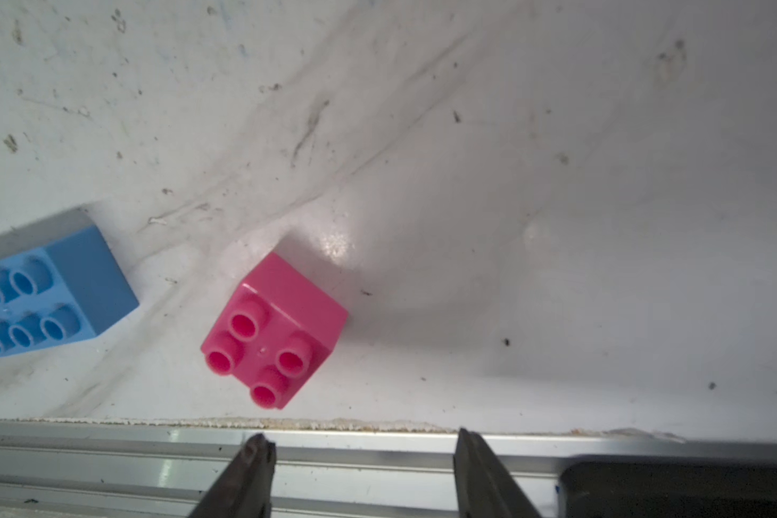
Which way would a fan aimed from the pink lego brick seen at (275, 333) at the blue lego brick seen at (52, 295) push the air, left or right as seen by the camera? Left.
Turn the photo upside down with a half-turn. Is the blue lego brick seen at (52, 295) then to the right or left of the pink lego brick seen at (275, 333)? Right.
